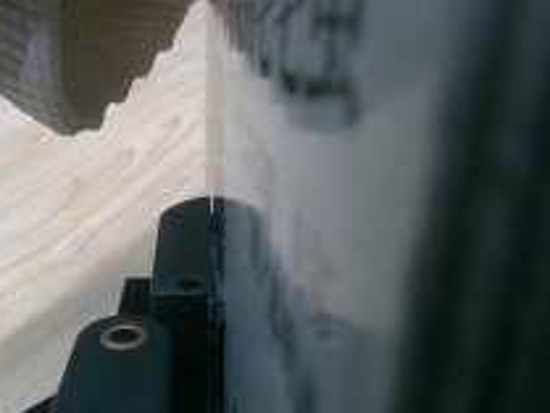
<question>Roughly how far is the spot at column 127, row 103 from the spot at column 27, row 293 in the actual scene?</question>
<answer>187 mm</answer>
<question>Find the distance between the spot at column 48, row 298 and the camera.</question>
<answer>246 mm</answer>
<question>The spot at column 48, row 298 from the spot at column 193, row 74, distance?</question>
<answer>243 mm</answer>
